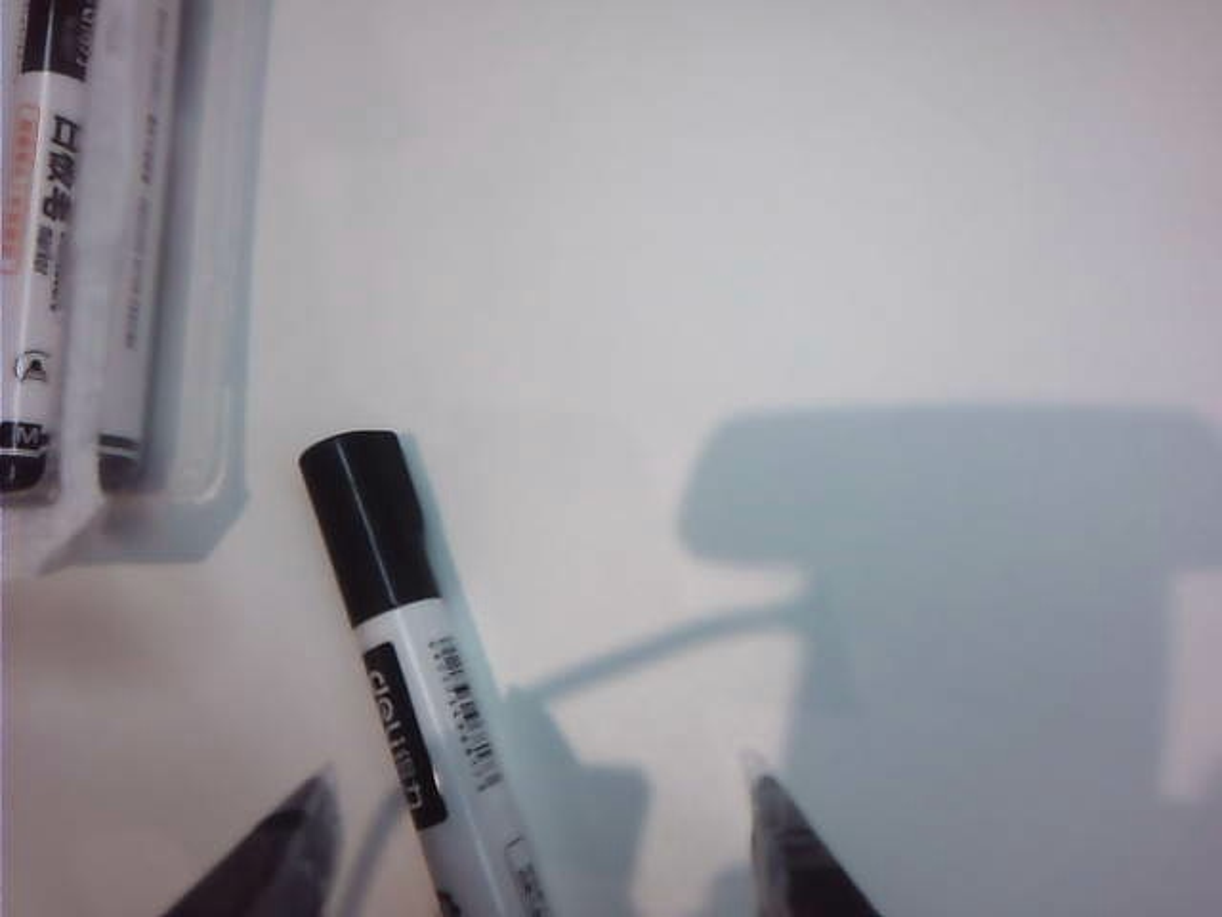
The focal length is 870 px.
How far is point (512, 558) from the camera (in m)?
0.147
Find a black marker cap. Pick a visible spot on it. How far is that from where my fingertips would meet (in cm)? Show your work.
Where the fingertips would meet: at (540, 794), depth ≈ 9.6 cm
Black marker cap: at (358, 482), depth ≈ 14.1 cm
Forward = object depth − fingertip depth = 14.1 − 9.6 = 4.5 cm
Right of the fingertips ≈ -3.4 cm
Down from the fingertips ≈ -3.3 cm
Distance = √(forward² + right² + down²) = √(4.5² + (-3.4)² + (-3.3)²) = 6.5 cm
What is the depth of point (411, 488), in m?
0.148
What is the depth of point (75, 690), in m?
0.160
